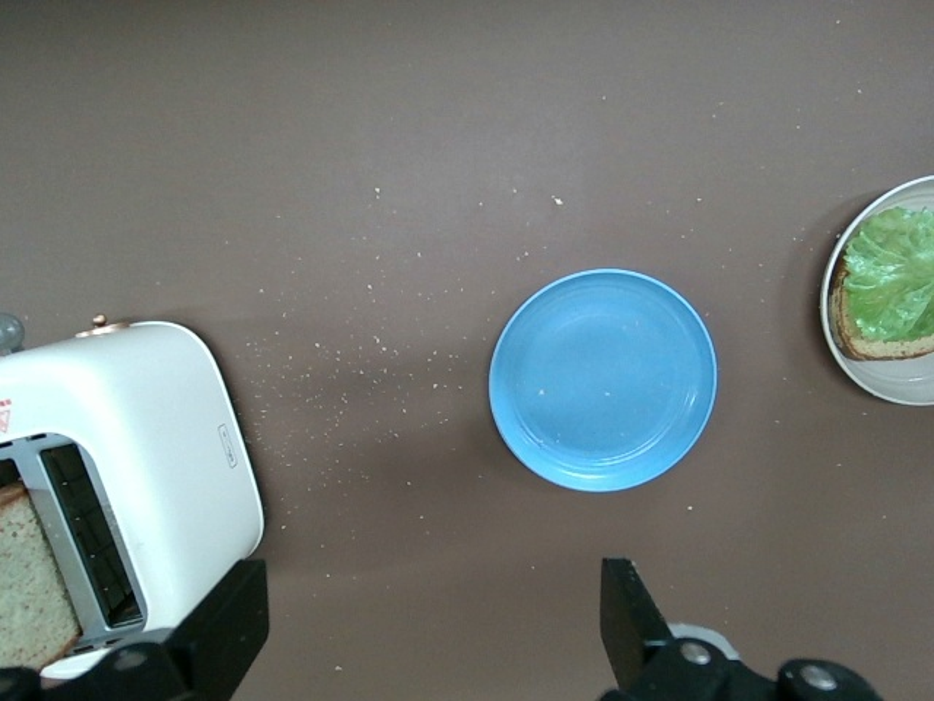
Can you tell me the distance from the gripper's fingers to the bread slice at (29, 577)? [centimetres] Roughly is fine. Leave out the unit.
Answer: 33
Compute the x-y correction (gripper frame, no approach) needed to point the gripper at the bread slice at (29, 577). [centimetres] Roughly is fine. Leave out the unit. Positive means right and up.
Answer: -27, -9
